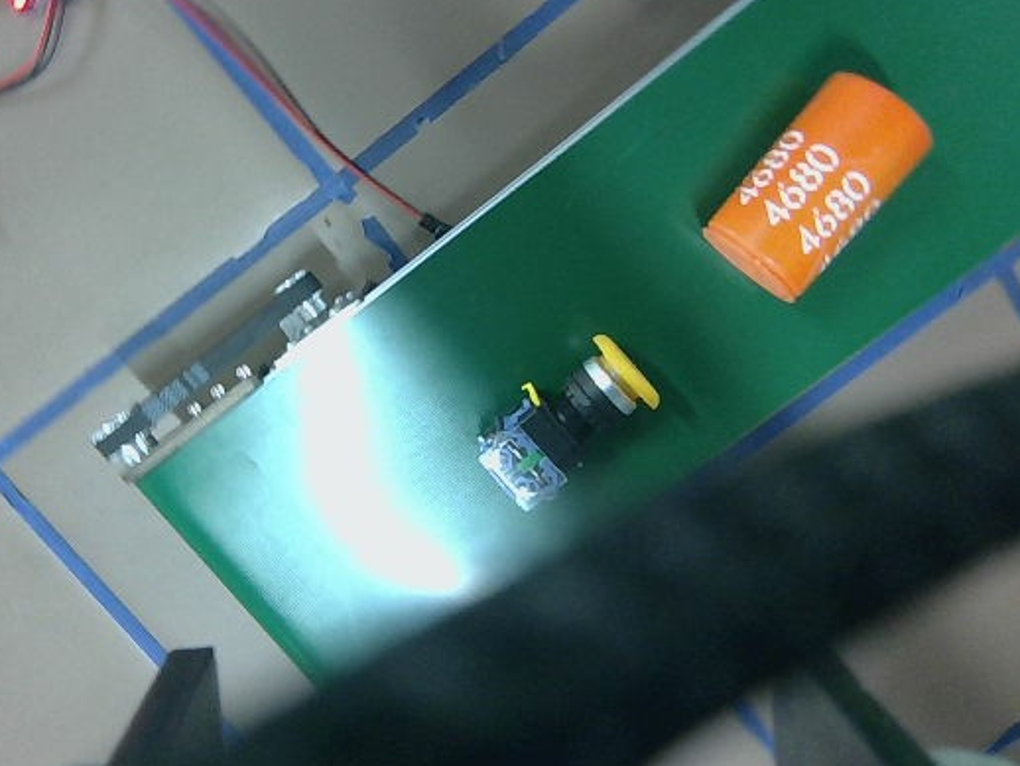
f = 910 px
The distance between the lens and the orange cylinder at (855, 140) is 34.7 centimetres.
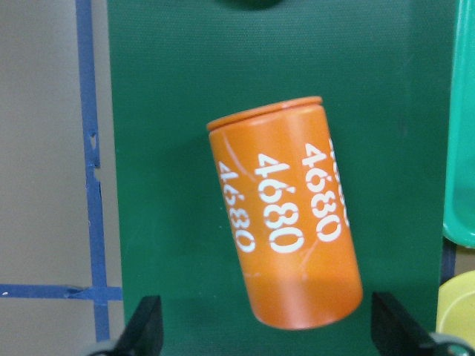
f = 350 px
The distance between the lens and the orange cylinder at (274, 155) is 11.7 centimetres.
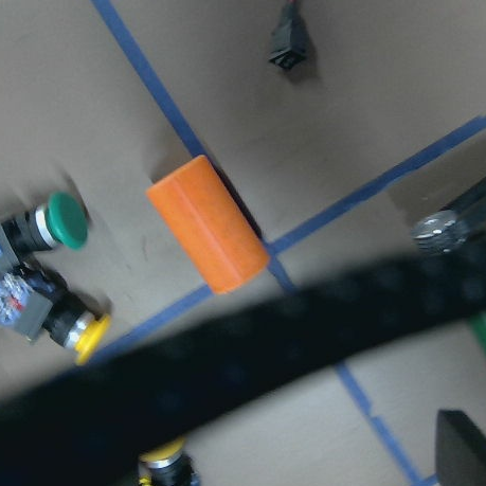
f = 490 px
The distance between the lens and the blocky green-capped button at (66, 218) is 31.0 centimetres.
